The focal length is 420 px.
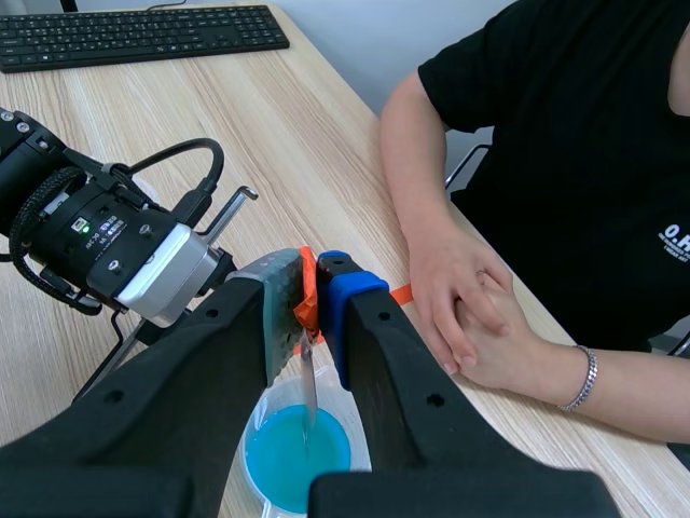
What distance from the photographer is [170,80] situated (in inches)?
24.14

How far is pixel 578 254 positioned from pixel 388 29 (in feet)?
1.803

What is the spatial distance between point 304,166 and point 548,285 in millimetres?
364

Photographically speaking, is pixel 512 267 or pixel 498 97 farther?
pixel 512 267

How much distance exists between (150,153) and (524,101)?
0.469m

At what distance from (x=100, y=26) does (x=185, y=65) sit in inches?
5.42

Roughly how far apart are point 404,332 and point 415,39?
2.762 feet

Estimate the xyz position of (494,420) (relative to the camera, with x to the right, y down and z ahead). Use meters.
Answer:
(0.140, 0.160, 0.410)

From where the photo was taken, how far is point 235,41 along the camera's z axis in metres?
0.684

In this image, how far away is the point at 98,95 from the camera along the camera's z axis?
0.567m

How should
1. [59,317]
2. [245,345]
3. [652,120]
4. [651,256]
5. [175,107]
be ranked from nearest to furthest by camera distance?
1. [245,345]
2. [59,317]
3. [652,120]
4. [651,256]
5. [175,107]

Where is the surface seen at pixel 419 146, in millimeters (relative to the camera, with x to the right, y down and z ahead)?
(87, -141, 540)

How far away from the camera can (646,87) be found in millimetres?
414

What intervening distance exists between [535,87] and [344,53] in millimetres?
466

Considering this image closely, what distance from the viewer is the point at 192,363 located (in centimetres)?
7.3

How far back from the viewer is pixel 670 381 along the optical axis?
15.94 inches

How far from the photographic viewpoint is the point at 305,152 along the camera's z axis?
1.902ft

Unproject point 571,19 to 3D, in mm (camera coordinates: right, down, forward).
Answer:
(239, -257, 451)

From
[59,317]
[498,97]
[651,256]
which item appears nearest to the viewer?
[59,317]

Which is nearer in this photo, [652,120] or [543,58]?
[652,120]

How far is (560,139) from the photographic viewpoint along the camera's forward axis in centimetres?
49.0

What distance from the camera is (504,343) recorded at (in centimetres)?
39.6

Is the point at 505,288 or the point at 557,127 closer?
the point at 505,288
